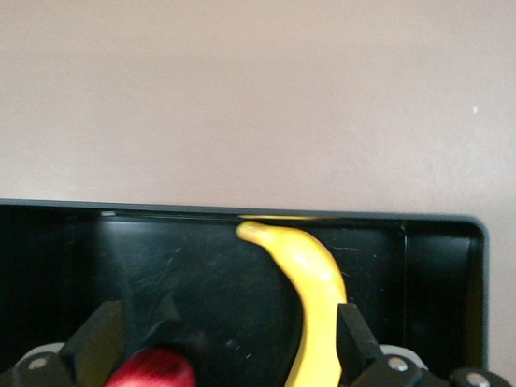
**Question:** how much to move the arm left or right and up or down so it lines up with the shiny red apple located at (151, 380)
Use m. Tell me briefly.
**Answer:** Approximately 0.061m to the left and 0.084m down.

**Question:** How far do I need to slide sideways to line up with the glossy black plastic box located at (53, 266) in m? Tell me briefly.
**Answer:** That's 0.155m to the left.

**Question:** How far in front of the end effector tip, along its axis, is the shiny red apple located at (151, 380) in m? Tell me briefly.
**Answer:** Approx. 0.084m.

**Question:** How far ahead, along the approach direction, is the glossy black plastic box located at (53, 266) from the gripper fingers in m? Tell me briefly.
**Answer:** Estimated 0.134m.

